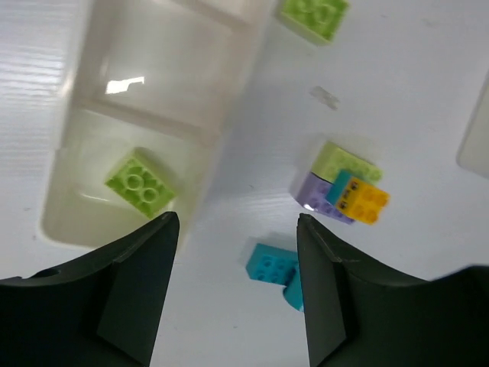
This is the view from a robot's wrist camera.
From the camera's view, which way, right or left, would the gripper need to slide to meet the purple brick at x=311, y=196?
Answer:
Right
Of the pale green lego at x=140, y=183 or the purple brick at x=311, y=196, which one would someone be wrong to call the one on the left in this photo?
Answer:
The purple brick
